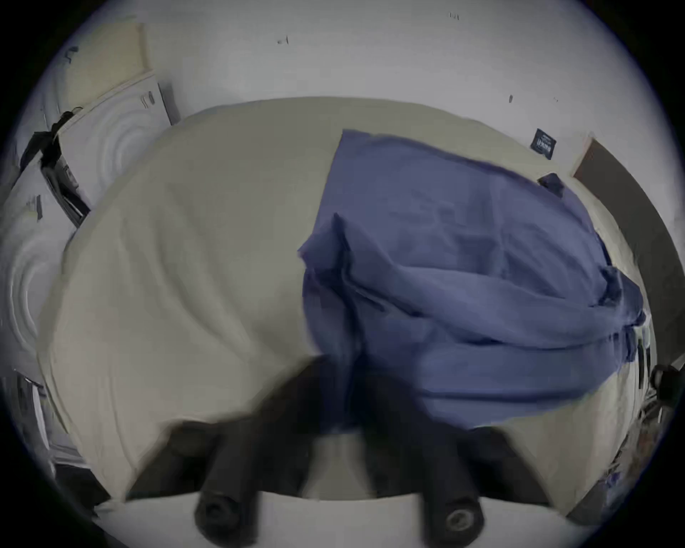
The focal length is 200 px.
Find the depth of the spot at pixel <323, 125>.
1. 16.7 cm
2. 52.8 cm
3. 9.4 cm
4. 29.7 cm
Answer: 4
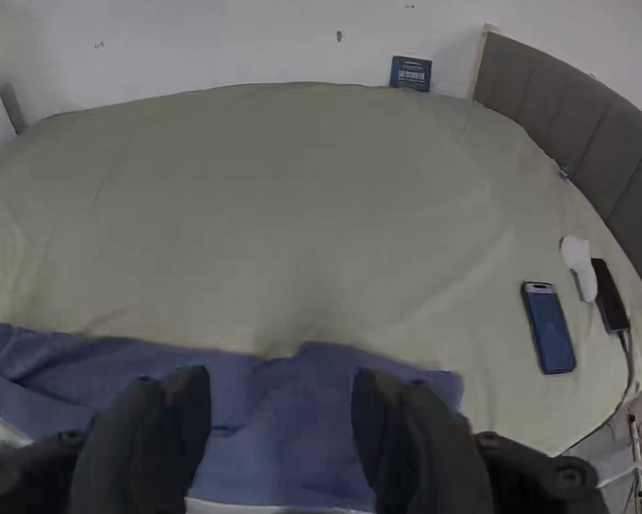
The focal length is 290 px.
Find the depth of the spot at pixel <298, 71>.
1. 213.6 cm
2. 468.9 cm
3. 97.3 cm
Answer: 3
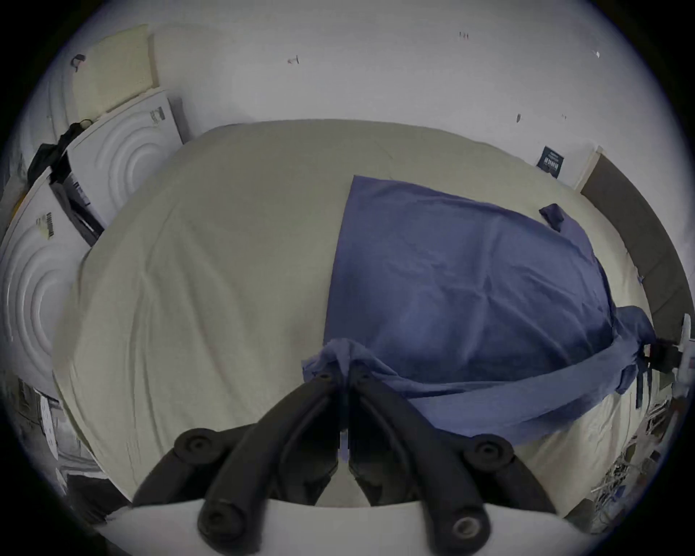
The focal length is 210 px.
Find the depth of the spot at pixel <462, 151>.
1. 11.5 cm
2. 18.7 cm
3. 30.5 cm
4. 49.7 cm
Answer: 4
